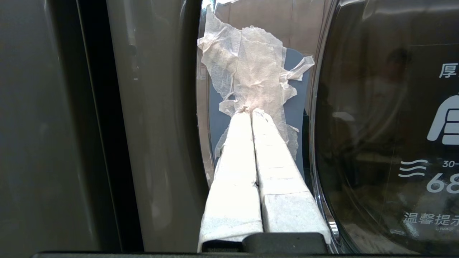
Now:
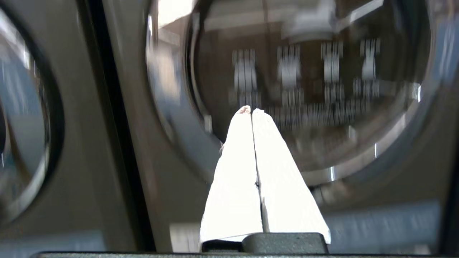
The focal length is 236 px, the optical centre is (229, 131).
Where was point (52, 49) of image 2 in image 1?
out of view
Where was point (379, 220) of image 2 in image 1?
out of view
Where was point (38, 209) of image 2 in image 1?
out of view
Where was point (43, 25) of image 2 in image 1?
out of view
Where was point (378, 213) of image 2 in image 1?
out of view
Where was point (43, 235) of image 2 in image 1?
out of view
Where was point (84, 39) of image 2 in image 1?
out of view
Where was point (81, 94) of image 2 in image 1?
out of view
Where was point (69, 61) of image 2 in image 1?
out of view
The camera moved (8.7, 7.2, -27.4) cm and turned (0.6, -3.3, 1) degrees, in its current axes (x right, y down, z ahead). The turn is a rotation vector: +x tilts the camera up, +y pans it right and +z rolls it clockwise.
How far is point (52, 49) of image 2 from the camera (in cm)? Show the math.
In image 1: out of view, so can't triangulate
Estimated depth ≈ 36.6 cm
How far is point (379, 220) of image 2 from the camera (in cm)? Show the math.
In image 1: out of view, so can't triangulate
Estimated depth ≈ 50.9 cm
